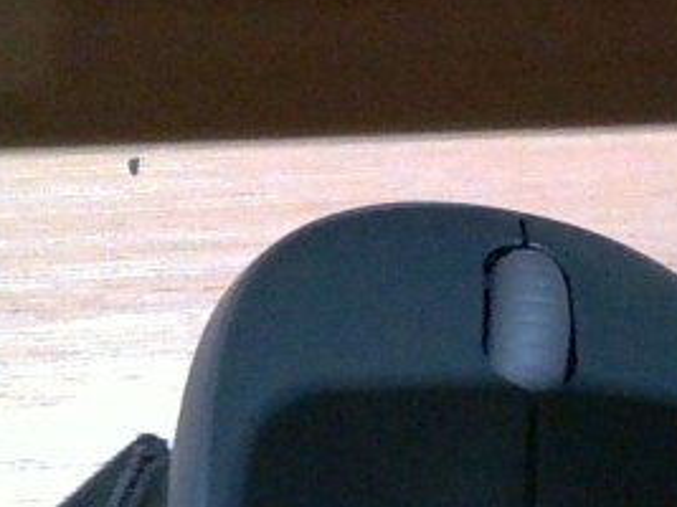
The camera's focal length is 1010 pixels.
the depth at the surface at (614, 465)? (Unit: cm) approx. 8.8 cm
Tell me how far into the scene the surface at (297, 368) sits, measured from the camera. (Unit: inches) approx. 3.5 in
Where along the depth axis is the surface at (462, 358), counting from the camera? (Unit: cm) approx. 8.9 cm
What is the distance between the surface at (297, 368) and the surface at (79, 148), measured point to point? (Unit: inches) approx. 2.2 in
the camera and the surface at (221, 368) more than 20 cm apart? no
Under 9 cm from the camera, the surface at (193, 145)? no
